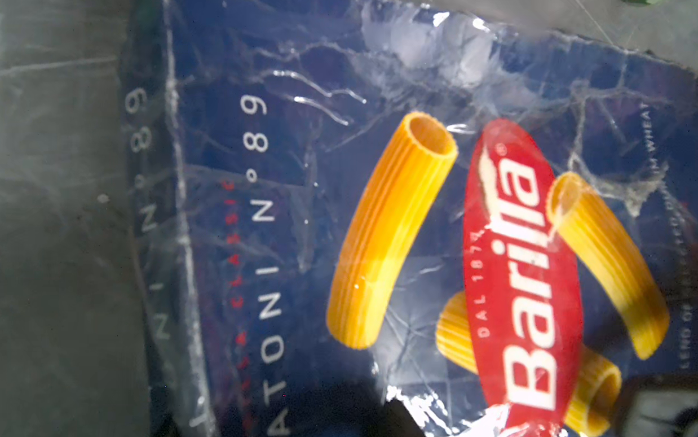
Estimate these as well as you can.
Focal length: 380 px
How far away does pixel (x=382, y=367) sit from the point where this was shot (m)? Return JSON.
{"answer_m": 0.095}
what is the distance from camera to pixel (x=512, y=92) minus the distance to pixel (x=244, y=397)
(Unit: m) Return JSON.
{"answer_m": 0.060}
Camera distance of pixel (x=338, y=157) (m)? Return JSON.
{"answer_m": 0.096}
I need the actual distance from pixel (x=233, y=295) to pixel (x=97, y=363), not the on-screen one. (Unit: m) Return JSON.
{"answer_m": 0.068}
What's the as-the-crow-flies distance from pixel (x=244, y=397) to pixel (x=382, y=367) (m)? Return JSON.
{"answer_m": 0.035}
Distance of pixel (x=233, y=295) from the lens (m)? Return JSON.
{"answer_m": 0.076}
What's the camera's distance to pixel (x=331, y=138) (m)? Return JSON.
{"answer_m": 0.096}
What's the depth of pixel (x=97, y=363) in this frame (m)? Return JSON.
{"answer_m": 0.108}
